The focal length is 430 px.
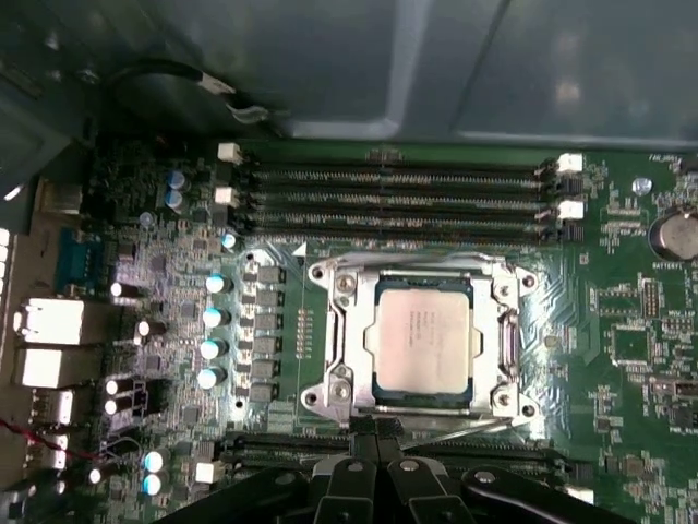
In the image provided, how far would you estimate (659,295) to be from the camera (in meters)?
0.19

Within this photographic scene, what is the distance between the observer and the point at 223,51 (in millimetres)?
148

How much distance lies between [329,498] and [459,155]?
6.25 inches

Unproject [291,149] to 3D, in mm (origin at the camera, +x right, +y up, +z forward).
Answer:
(-27, 56, 203)

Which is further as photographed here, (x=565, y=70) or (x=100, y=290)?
(x=100, y=290)

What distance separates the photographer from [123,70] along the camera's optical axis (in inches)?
5.83

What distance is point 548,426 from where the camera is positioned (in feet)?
0.61

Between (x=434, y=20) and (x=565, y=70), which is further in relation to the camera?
(x=565, y=70)

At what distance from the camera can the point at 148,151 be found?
207mm

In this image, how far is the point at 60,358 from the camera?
0.550 ft

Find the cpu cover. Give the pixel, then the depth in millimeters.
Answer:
[504, 286], 187 millimeters

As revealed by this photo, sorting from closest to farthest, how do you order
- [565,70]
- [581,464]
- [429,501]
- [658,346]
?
[429,501] → [565,70] → [581,464] → [658,346]

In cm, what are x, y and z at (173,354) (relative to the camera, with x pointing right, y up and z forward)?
(-7.9, -3.9, 19.4)

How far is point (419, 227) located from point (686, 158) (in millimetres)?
127

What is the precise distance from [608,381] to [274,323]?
0.15 metres

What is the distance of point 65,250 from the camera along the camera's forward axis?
7.49 inches

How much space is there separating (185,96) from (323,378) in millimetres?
130

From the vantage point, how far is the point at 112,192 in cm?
20.4
